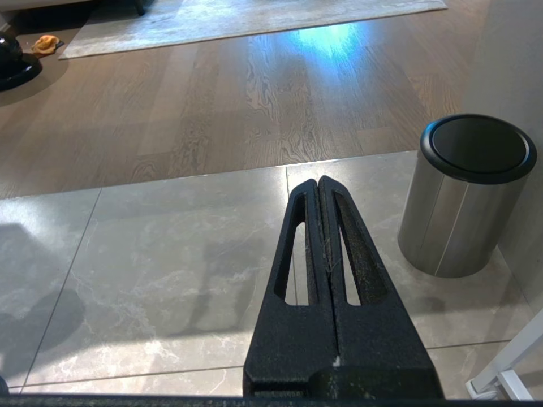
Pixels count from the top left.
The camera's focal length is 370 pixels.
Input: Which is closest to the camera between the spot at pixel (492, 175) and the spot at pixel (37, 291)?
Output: The spot at pixel (492, 175), it seems.
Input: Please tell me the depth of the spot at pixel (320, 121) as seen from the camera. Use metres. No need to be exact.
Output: Estimated at 1.27 m.
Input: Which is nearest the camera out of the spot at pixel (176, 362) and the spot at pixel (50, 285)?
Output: It looks like the spot at pixel (176, 362) is nearer.
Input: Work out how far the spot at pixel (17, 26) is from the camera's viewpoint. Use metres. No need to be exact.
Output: The depth is 2.24 m.
